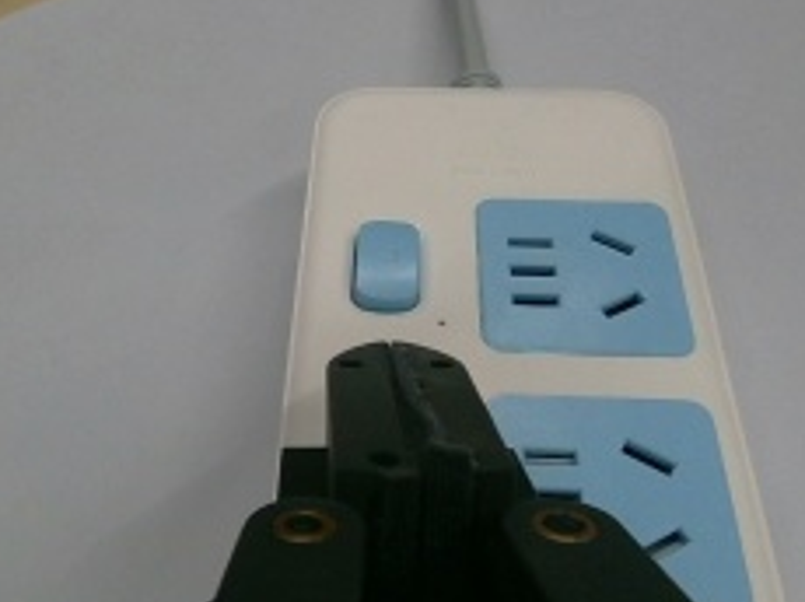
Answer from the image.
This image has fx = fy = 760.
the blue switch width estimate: 0.01 m.
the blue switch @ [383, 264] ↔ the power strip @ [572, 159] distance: 0.05 m.
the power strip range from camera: 0.14 m.
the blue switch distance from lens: 0.13 m.
